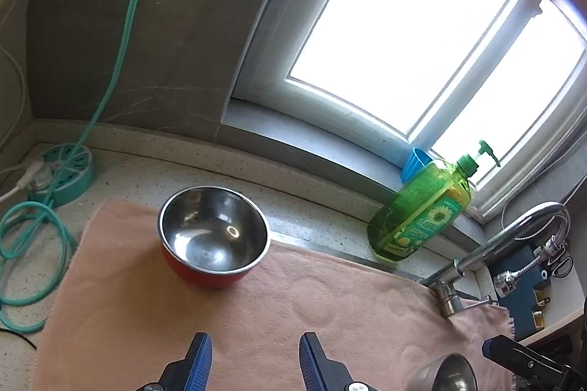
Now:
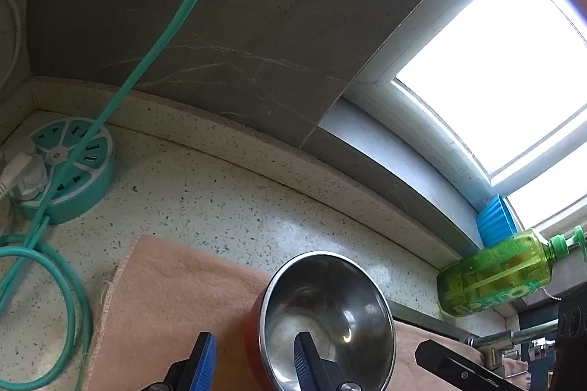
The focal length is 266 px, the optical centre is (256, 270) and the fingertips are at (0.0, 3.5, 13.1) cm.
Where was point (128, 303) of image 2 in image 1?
[96, 230]
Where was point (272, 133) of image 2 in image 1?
[194, 136]
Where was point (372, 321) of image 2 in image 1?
[253, 224]
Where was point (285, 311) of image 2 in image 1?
[181, 225]
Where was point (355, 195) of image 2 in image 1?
[262, 166]
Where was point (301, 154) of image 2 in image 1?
[215, 146]
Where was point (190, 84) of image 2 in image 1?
[137, 113]
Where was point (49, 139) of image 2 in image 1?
[51, 157]
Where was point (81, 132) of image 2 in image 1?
[71, 151]
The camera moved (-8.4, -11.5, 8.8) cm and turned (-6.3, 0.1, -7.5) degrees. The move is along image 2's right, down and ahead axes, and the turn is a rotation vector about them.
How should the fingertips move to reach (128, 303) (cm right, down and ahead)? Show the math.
In image 1: (96, 230)
Lens distortion: too large to triangulate
Estimated depth ≈ 15.7 cm
Right of the camera ≈ -8.2 cm
Down from the camera ≈ 2.1 cm
Offset = (right, down, depth) − fingertips = (-8.2, 2.1, 15.7) − (0.0, 3.5, 13.1) = (-8.2, -1.4, 2.6) cm
Between the fingers? no
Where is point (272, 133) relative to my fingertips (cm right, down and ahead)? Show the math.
In image 1: (194, 136)
Lens distortion: too large to triangulate
Estimated depth ≈ 25.0 cm
Right of the camera ≈ 1.7 cm
Down from the camera ≈ -14.3 cm
Offset = (right, down, depth) − fingertips = (1.7, -14.3, 25.0) − (0.0, 3.5, 13.1) = (1.7, -17.8, 11.9) cm
Between the fingers? no
